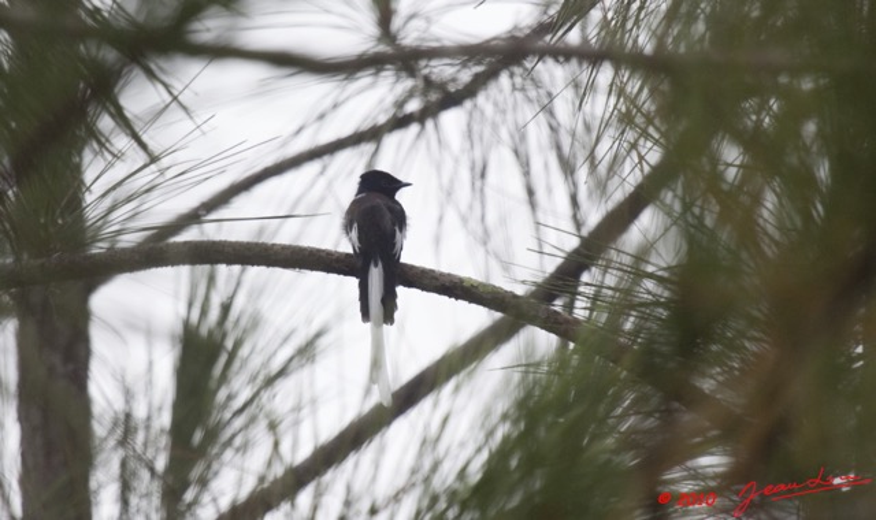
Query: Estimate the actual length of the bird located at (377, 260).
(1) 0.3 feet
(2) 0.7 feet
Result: 2
